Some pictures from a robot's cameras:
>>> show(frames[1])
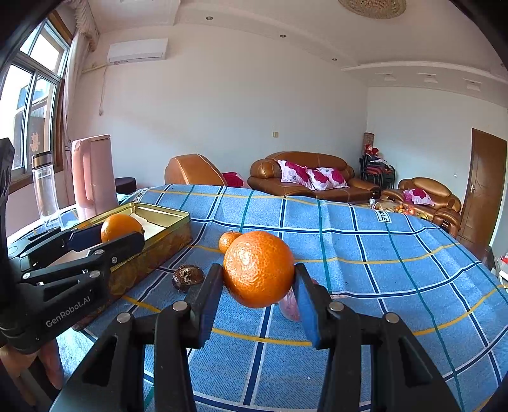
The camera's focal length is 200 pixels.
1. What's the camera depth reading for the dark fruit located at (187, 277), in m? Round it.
0.2 meters.
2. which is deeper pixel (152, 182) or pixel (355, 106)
Pixel (355, 106).
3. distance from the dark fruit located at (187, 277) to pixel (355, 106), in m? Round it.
4.6 meters.
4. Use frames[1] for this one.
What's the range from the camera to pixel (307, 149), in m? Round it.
3.2 meters.
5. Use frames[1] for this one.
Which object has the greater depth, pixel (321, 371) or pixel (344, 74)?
Pixel (344, 74).
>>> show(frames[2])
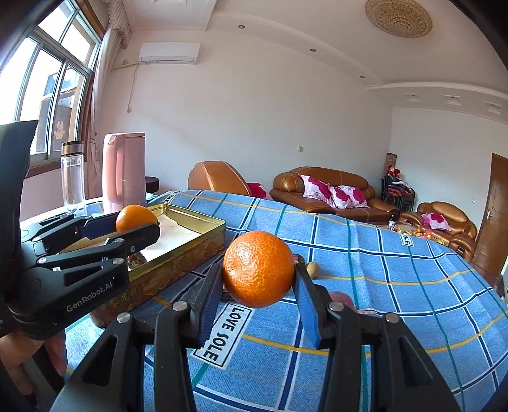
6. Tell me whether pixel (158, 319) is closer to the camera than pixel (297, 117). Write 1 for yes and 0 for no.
1
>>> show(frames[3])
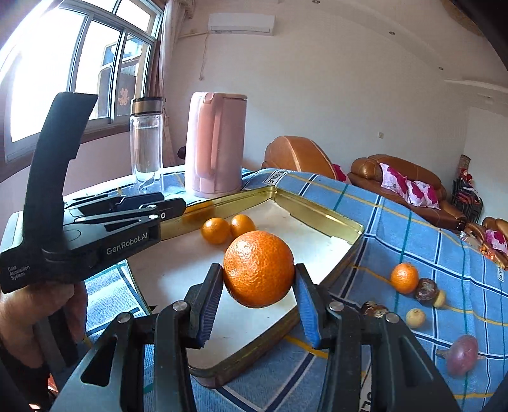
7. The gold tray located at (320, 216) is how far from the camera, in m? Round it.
0.3 meters.
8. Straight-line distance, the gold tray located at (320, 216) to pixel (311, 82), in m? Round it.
2.4 meters.
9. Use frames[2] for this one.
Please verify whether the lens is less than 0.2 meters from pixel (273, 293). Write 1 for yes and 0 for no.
1
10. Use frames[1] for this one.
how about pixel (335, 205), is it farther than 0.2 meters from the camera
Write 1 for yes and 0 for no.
1
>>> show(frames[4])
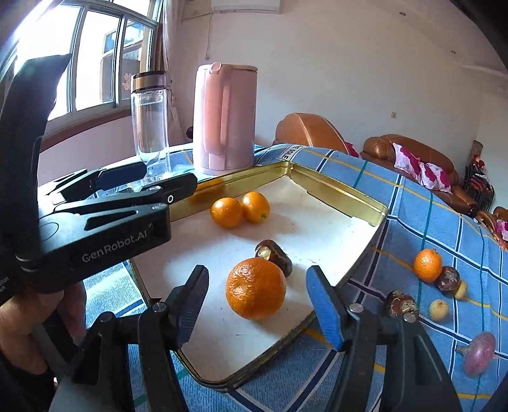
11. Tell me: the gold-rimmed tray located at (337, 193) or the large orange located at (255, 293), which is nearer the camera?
The large orange.
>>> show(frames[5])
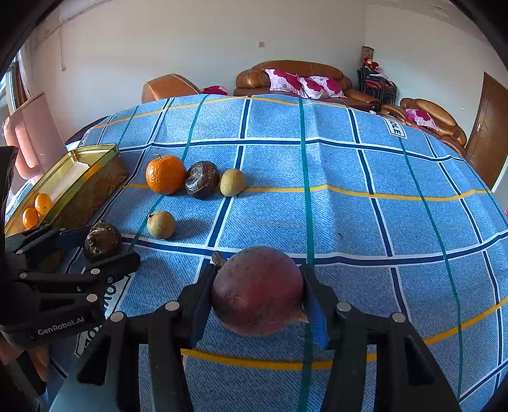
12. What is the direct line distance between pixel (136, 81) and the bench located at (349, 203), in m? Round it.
2.5 meters.
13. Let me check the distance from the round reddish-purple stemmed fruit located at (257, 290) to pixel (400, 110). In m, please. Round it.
3.4 meters.
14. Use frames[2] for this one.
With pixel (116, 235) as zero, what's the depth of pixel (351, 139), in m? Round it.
3.0 meters.
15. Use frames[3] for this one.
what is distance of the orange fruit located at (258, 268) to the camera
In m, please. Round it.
0.1 meters.
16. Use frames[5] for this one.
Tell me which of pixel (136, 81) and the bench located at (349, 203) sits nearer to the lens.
The bench located at (349, 203).
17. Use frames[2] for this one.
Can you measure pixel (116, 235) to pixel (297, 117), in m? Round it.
3.1 meters.
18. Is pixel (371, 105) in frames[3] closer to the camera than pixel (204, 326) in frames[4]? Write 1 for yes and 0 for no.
0
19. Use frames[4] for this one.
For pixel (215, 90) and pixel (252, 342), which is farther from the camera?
Pixel (215, 90).
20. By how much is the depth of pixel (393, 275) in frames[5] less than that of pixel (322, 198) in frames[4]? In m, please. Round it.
0.2 meters.
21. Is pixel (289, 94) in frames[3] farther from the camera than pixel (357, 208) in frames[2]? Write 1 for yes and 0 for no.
0
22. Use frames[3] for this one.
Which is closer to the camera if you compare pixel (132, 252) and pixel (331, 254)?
Pixel (132, 252).
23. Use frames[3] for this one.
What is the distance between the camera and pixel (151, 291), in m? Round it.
0.2 meters.
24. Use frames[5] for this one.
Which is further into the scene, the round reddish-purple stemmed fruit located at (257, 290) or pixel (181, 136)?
Pixel (181, 136).
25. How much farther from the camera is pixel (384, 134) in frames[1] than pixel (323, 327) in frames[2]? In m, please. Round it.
3.2 meters.
